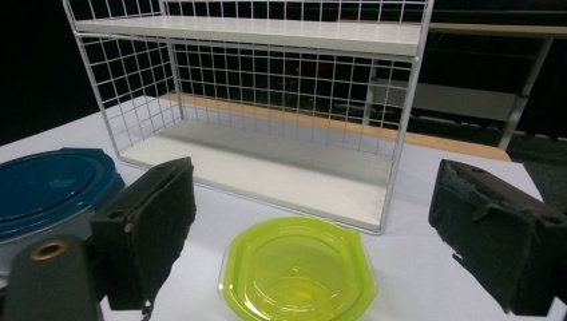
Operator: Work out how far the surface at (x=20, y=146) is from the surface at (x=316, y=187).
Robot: 0.513 metres
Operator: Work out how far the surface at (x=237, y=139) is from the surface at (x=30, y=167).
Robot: 0.268 metres
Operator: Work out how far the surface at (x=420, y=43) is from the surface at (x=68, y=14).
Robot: 0.389 metres
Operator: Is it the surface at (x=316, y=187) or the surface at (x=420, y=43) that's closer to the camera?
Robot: The surface at (x=420, y=43)
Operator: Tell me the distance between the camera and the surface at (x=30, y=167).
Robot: 0.310 metres
